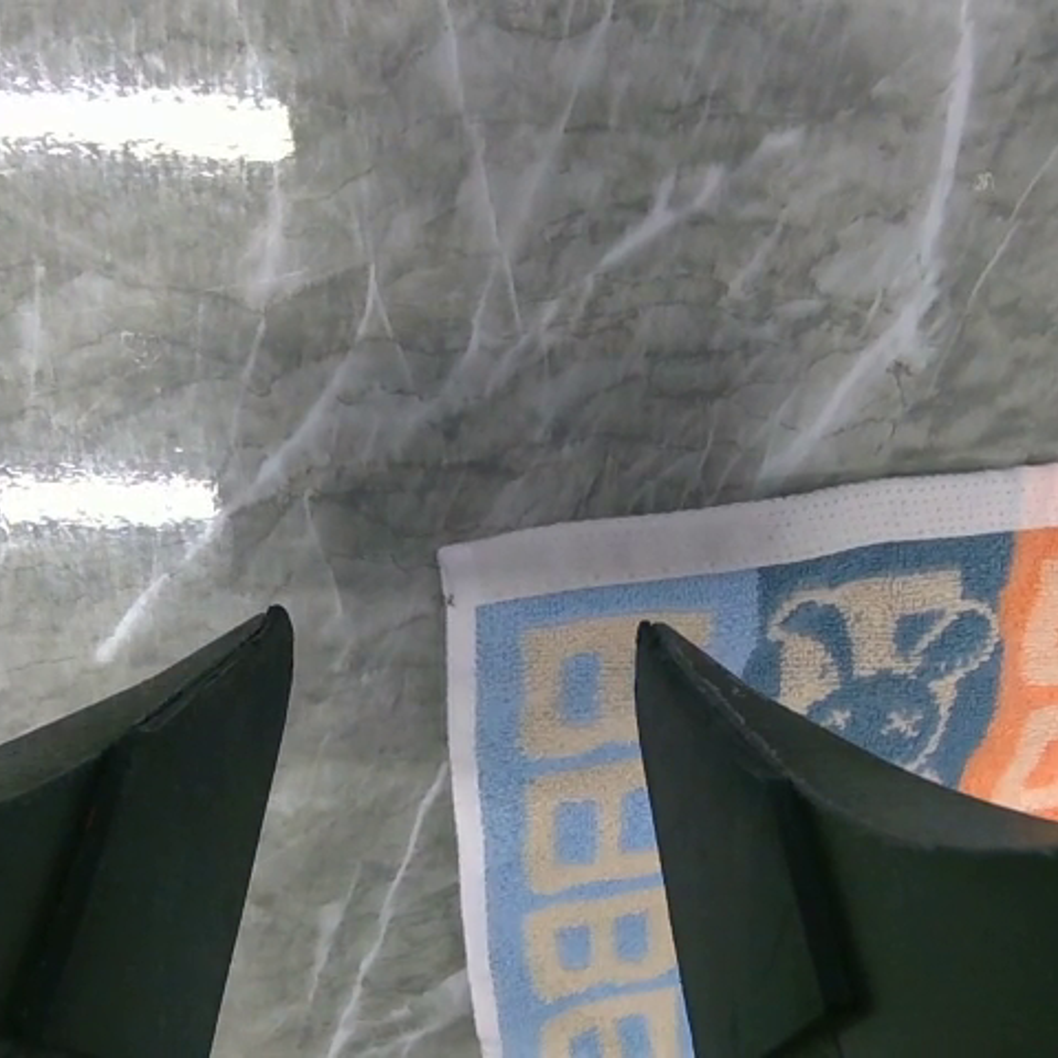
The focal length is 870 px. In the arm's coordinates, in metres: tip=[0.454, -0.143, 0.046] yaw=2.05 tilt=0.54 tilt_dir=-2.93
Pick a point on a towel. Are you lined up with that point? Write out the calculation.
Towel: pixel (893, 664)
Spot straight below the gripper: (444, 565)
Error right in the image ≈ 0.106 m
Error up in the image ≈ -0.032 m
Image right, in the arm's axes = (cos(yaw), sin(yaw)) = (cos(2.05), sin(2.05)) = (-0.461, 0.887)
Image up, in the arm's axes = (-sin(yaw), cos(yaw)) = (-0.887, -0.461)
Move = error right · image right + error up · image up = 0.106 · (-0.461, 0.887) + (-0.032) · (-0.887, -0.461) = (-0.020, 0.109) m
New position = tip + move = (0.454, -0.143) + (-0.020, 0.109) = (0.434, -0.034) m
Length of the move = √((-0.020)² + 0.109²) = 0.111 m
Lined up (within 0.02 m)? 0.111 ≥ 0.02, so no
